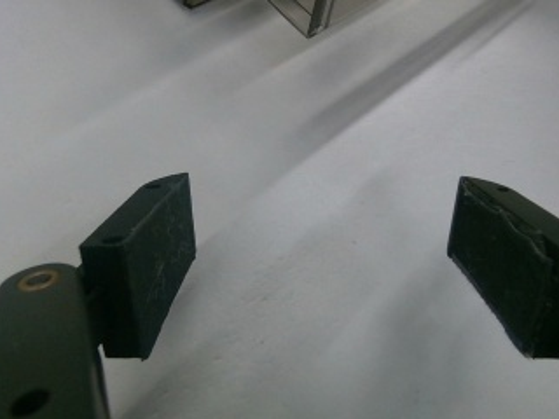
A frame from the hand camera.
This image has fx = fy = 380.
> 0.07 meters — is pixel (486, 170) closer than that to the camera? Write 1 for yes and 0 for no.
0
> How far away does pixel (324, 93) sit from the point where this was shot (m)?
0.149
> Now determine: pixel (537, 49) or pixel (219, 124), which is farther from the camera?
pixel (537, 49)
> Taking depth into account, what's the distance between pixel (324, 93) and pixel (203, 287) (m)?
0.087
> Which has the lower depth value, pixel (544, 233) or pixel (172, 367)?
pixel (544, 233)
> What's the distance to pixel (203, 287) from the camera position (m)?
0.115
